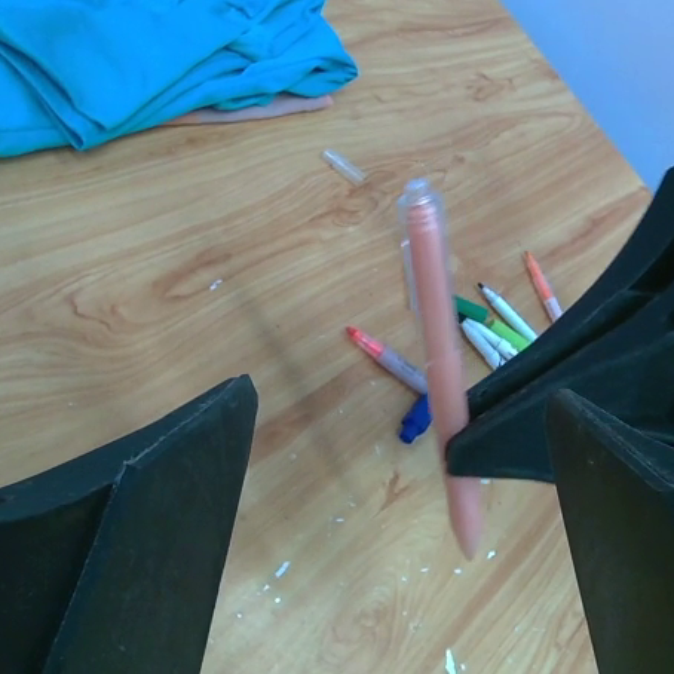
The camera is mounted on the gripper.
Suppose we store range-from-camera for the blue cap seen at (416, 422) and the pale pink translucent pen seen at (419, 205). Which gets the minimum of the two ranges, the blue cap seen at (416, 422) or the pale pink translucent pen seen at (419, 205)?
the pale pink translucent pen
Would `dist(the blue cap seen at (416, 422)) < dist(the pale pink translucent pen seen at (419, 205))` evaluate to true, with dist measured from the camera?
no
